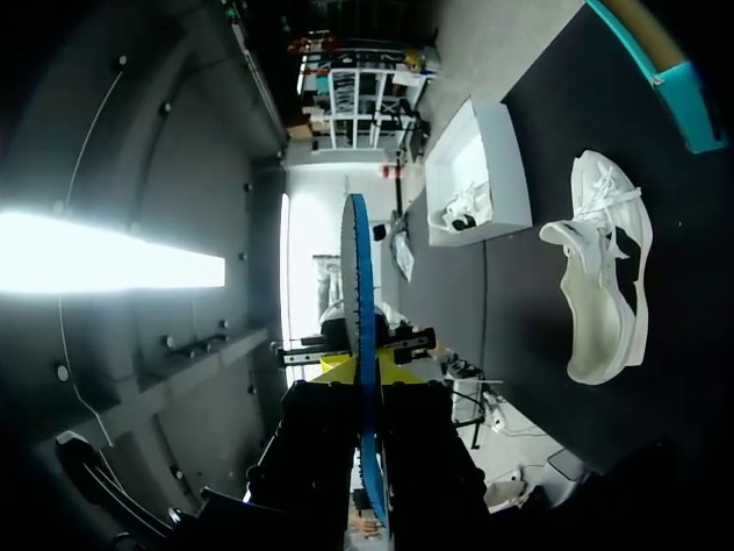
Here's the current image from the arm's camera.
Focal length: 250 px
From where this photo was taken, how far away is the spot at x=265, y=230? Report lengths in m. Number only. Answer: 4.70
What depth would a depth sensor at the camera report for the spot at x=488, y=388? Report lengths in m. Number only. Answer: 1.70
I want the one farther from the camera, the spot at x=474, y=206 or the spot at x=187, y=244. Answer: spot at x=187, y=244
